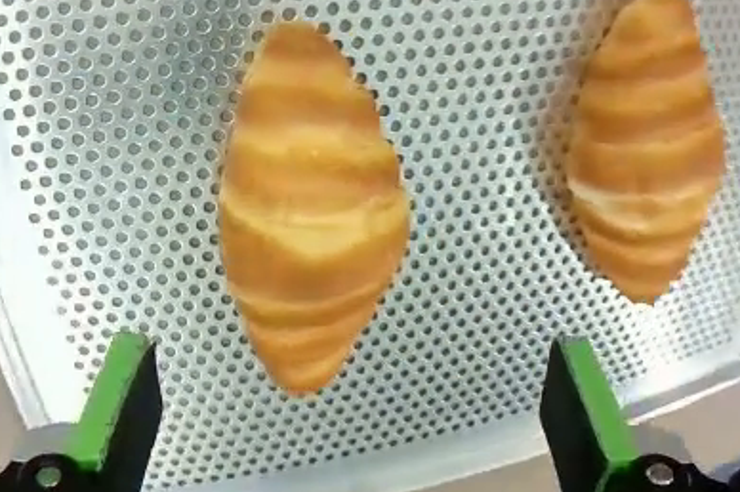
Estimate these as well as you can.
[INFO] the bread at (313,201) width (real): 65 millimeters
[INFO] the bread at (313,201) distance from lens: 223 millimeters
